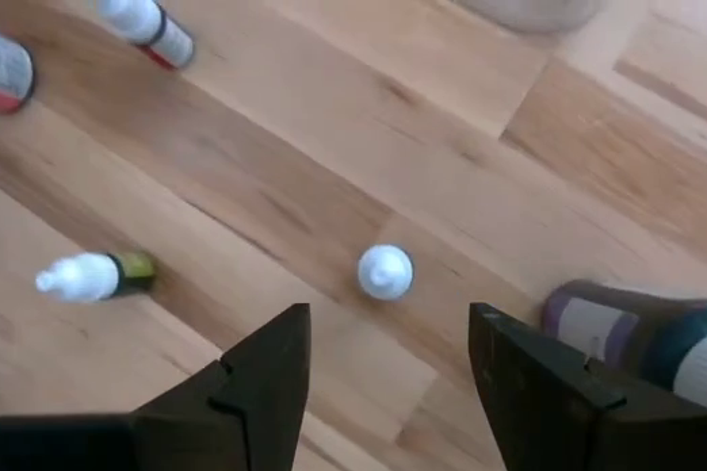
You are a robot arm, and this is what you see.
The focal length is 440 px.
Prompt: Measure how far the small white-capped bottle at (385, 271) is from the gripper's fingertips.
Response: 1.0 in

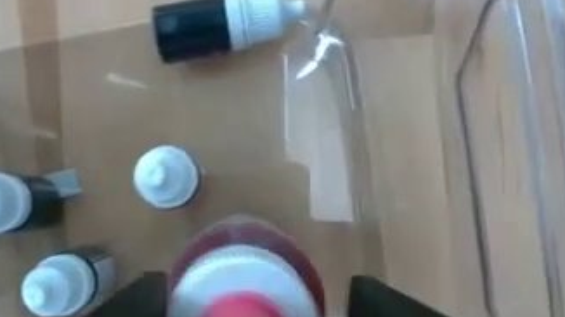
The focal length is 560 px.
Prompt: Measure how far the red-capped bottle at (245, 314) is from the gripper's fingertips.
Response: 0.7 in

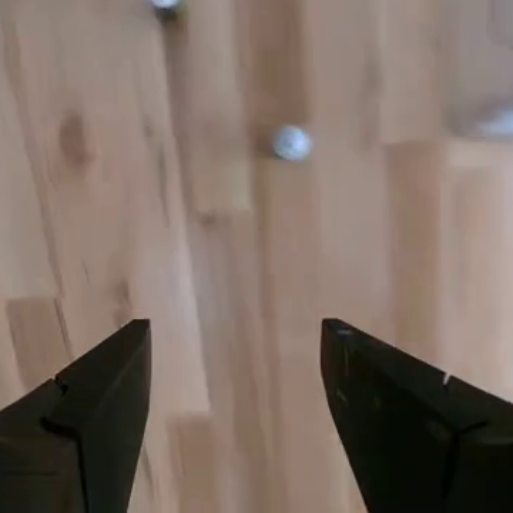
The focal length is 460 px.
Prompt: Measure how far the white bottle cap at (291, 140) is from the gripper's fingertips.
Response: 6.7 in

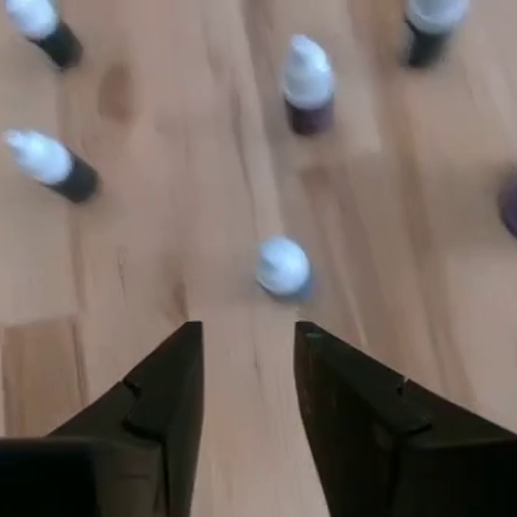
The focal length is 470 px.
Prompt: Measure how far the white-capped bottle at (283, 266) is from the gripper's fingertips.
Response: 1.6 in

